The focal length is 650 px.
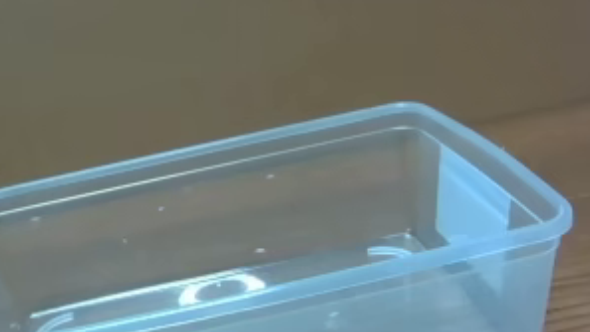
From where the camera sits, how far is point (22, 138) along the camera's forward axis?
22.57 inches

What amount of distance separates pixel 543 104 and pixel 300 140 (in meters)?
0.337

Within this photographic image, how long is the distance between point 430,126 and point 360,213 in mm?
81

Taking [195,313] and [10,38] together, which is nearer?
[195,313]

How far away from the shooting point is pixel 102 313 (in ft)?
1.436

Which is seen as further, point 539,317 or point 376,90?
point 376,90

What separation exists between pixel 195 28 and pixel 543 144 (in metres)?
0.320

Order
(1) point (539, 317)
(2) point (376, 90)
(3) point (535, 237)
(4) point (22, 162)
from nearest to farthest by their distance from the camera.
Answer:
1. (3) point (535, 237)
2. (1) point (539, 317)
3. (4) point (22, 162)
4. (2) point (376, 90)

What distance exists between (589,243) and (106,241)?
1.055ft

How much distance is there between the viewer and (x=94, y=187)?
0.421m

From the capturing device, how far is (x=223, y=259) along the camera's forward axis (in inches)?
18.27

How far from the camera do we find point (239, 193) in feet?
1.465

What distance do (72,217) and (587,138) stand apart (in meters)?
0.444

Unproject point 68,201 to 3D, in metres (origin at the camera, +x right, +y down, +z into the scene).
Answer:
(-0.152, 0.024, 0.416)

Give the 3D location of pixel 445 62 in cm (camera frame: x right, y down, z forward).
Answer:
(13.6, -9.5, 64.3)

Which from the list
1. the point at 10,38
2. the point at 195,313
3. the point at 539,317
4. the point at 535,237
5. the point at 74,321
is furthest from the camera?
the point at 10,38

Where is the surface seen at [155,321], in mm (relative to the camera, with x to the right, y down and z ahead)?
(-59, 66, 264)

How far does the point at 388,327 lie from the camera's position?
0.989 ft

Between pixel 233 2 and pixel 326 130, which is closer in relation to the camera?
pixel 326 130

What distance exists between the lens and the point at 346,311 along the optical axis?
0.951 ft

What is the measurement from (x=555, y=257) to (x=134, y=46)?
1.290ft

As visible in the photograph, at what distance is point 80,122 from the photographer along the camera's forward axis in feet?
1.905

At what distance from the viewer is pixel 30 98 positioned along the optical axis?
1.842 feet
